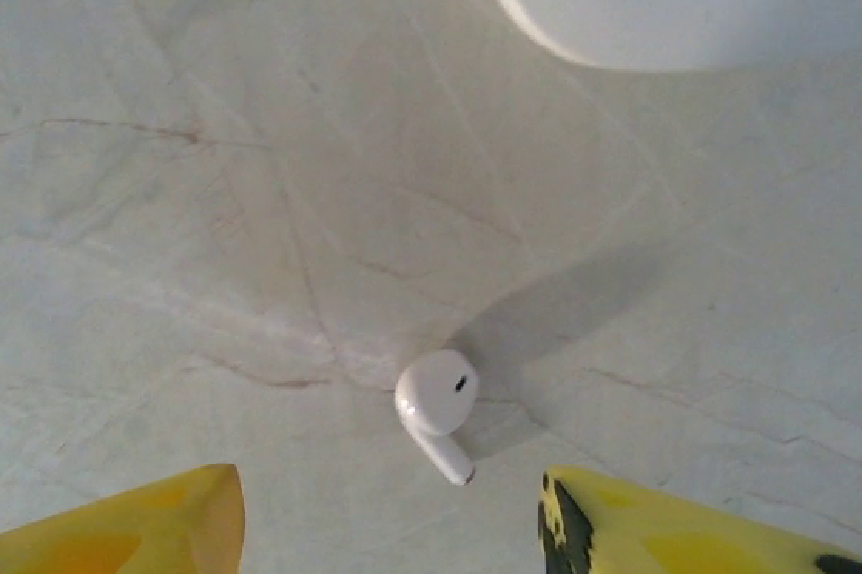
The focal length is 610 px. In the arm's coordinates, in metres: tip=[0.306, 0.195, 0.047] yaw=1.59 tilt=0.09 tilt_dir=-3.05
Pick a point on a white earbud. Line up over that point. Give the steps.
White earbud: pixel (438, 386)
Where the gripper would land: (390, 381)
Error right in the picture ≈ 0.010 m
Error up in the picture ≈ 0.000 m
Picture right, in the arm's axes = (cos(yaw), sin(yaw)) = (cos(1.59), sin(1.59)) = (-0.019, 1.000)
Picture up, in the arm's axes = (-sin(yaw), cos(yaw)) = (-1.000, -0.019)
Move = error right × picture right + error up × picture up = 0.010 × (-0.019, 1.000) + 0.000 × (-1.000, -0.019) = (0.000, 0.010) m
Target = tip + move = (0.306, 0.195) + (0.000, 0.010) = (0.306, 0.205) m
Distance to move = √(0.000² + 0.010²) = 0.010 m
Lined up to begin with (within 0.02 m)? 0.010 < 0.02, so yes
